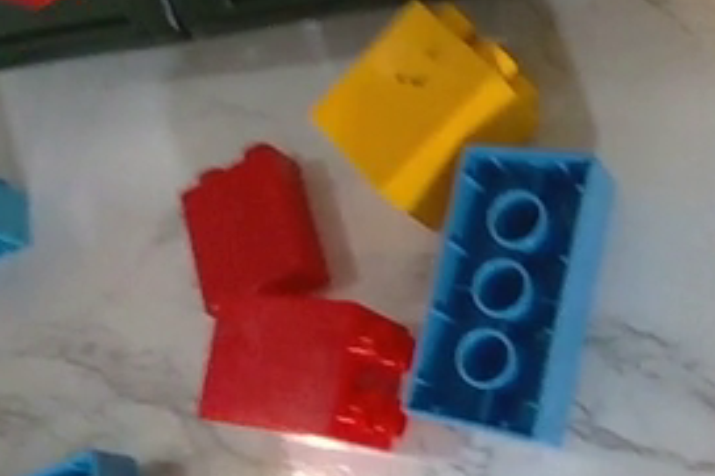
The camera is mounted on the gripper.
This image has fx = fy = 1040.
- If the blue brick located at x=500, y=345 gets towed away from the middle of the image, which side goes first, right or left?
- right
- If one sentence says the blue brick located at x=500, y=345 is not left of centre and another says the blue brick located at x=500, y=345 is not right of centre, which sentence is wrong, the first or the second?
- the second
